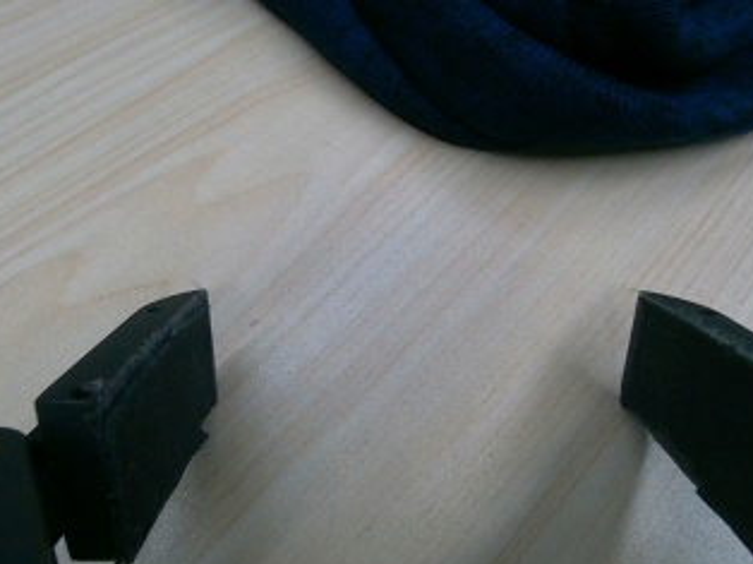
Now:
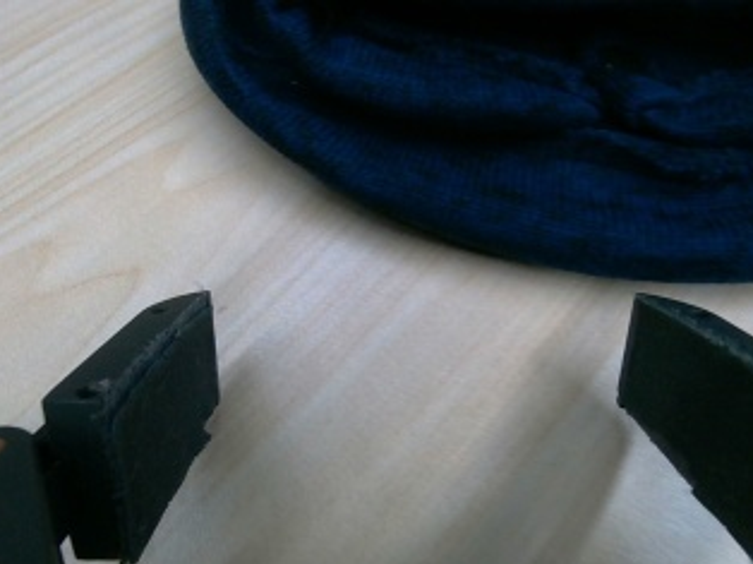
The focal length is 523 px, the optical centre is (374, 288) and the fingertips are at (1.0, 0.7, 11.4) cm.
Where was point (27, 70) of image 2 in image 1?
[61, 86]
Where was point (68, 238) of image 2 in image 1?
[97, 250]
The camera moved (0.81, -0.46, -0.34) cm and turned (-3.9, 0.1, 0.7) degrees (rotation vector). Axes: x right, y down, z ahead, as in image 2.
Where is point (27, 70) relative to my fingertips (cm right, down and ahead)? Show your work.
In image 1: (61, 86)
Lens distortion: small
With the camera's turn undone = (61, 86) rotated by (3.9, -0.1, -0.7) degrees = (48, 48)
Disparity in y = 48 - 70 = -22 px
Pixels from centre = 48 - 288 = -240 px
Depth = (focal length * move down - pixels from centre * move ahead) / disparity = (523 * (-0.46) - (-240) * (-0.34)) / (-22) = (-240.58 - 81.6) / (-22) = -322.18 / (-22) = 14.6 cm
Right of the camera ~ -9.8 cm
Down from the camera ~ -6.2 cm
From the fingertips = (right, down, depth) - fingertips = (-9.8, -6.2, 14.6) - (1.0, 0.7, 11.4) = (-10.8, -6.9, 3.2) cm
Would closing now pinch that exact spot? no
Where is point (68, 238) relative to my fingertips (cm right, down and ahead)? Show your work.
In image 1: (97, 250)
Lens distortion: small
With the camera's turn undone = (97, 250) rotated by (3.9, -0.1, -0.7) degrees = (93, 217)
Disparity in x = 93 - 68 = 25 px
Pixels from centre = 93 - 374 = -281 px
Depth = (focal length * move right - pixels from centre * move ahead) / disparity = (523 * 0.81 - (-281) * (-0.34)) / 25 = (423.63 - 95.54) / 25 = 328.09 / 25 = 13.1 cm
Right of the camera = (x - centre x) * depth / focal length = (68 - 374) * 13.1 / 523 = -7.7 cm
Down from the camera = (y - centre y) * depth / focal length = (238 - 288) * 13.1 / 523 = -1.3 cm
From the fingertips = (right, down, depth) - fingertips = (-7.7, -1.3, 13.1) - (1.0, 0.7, 11.4) = (-8.7, -2.0, 1.7) cm
Would closing now pinch that exact spot? no
